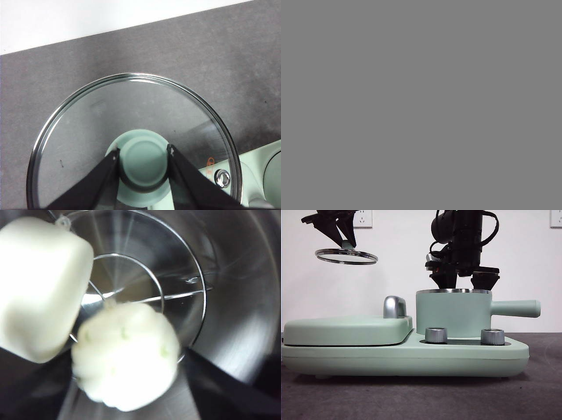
Prompt: What would it take, sideways and vertically, for the arm to point at the speckled bun at (125,354)? Roughly is fine.
Response: To point right at the speckled bun at (125,354), I need to shift 0 centimetres to the left and 1 centimetre up.

